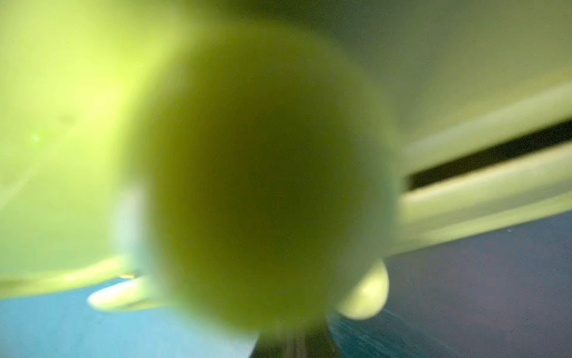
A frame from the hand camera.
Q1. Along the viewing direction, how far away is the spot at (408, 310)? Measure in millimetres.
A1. 92 millimetres

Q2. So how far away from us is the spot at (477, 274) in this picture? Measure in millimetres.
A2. 89 millimetres

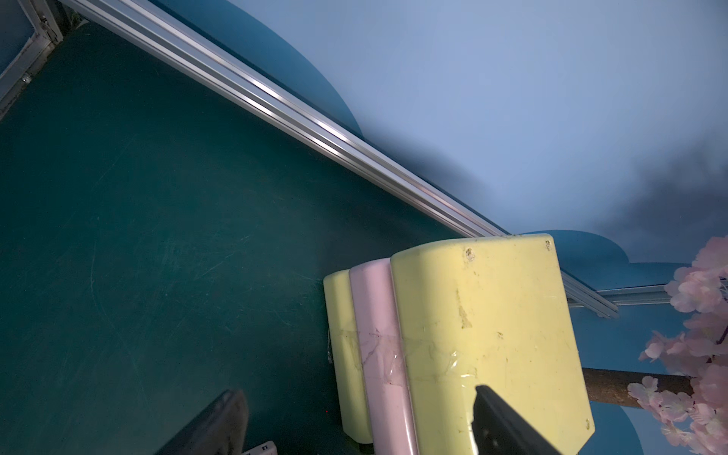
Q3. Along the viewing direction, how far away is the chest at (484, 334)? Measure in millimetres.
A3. 194 millimetres

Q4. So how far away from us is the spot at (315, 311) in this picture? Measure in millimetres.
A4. 358 millimetres

